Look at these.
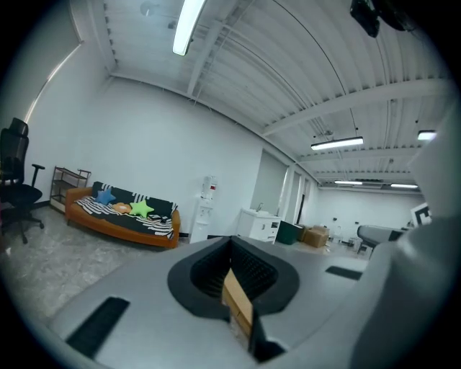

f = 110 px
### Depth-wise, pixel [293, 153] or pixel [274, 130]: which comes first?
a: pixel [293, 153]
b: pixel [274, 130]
b: pixel [274, 130]

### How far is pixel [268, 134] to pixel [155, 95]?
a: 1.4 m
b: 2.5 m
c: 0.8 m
b: 2.5 m

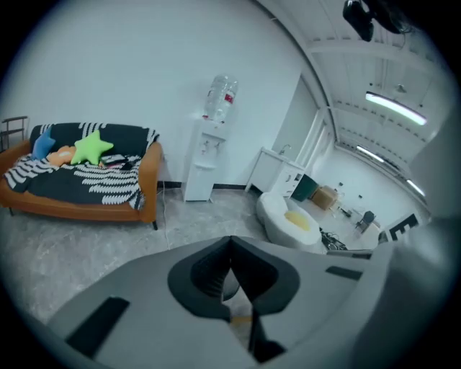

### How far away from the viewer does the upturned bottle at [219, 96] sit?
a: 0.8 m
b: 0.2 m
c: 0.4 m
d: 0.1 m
a: 0.8 m

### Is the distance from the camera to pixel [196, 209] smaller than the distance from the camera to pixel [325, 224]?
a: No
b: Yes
b: Yes

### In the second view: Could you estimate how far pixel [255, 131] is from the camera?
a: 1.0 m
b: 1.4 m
b: 1.4 m

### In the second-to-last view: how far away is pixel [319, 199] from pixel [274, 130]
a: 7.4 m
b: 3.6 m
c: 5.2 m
c: 5.2 m

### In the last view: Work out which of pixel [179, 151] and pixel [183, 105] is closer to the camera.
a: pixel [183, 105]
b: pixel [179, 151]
a: pixel [183, 105]

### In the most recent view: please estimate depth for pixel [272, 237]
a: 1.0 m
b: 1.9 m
a: 1.0 m

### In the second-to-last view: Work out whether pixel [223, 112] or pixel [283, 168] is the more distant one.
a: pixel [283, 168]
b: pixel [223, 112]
a: pixel [283, 168]

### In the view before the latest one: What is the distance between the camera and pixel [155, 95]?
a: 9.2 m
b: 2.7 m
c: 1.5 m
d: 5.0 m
c: 1.5 m

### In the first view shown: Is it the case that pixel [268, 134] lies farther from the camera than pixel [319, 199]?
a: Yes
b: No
b: No

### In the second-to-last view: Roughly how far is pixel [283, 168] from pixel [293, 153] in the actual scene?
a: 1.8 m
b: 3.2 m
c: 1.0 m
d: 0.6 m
d: 0.6 m

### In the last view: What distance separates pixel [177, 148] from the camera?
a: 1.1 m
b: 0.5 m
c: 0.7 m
a: 1.1 m

